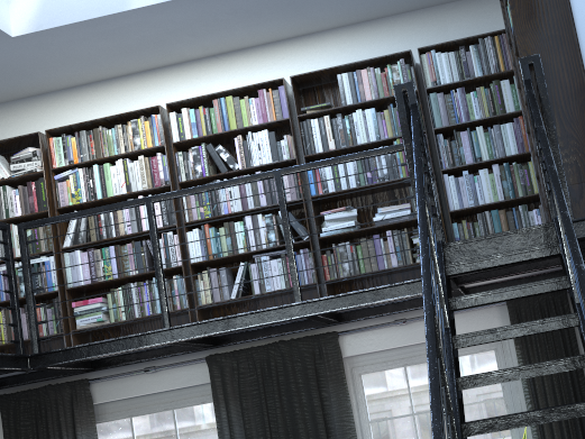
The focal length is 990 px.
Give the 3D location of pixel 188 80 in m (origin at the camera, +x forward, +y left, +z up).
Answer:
(7.41, 0.75, 1.01)

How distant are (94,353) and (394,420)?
81.0 inches

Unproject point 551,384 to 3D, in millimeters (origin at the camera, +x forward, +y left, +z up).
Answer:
(6358, -1695, -1082)

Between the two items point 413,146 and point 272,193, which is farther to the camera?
point 272,193

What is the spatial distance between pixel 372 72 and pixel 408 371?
2.07m

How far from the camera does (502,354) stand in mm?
6662

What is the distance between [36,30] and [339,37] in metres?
2.05

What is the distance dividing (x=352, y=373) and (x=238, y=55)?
2437 millimetres

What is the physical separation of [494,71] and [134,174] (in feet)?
8.49

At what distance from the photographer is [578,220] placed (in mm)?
4527

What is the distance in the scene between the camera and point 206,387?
715 centimetres

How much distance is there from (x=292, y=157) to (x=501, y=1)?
1.76 m

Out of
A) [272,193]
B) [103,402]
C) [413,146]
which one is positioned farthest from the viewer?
[103,402]

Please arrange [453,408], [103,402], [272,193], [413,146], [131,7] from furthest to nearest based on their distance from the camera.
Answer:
[103,402] → [272,193] → [131,7] → [413,146] → [453,408]

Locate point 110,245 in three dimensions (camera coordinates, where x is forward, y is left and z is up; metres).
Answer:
(7.25, 1.28, -0.19)

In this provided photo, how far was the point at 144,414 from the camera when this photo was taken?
722cm

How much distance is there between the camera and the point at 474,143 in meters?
6.55

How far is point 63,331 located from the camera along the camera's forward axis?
23.0ft

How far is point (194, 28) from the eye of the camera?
6.85 meters

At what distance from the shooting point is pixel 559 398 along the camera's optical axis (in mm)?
6327

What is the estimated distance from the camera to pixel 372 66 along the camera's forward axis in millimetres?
6932

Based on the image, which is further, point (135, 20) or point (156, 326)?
point (156, 326)

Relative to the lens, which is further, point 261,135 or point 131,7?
point 261,135
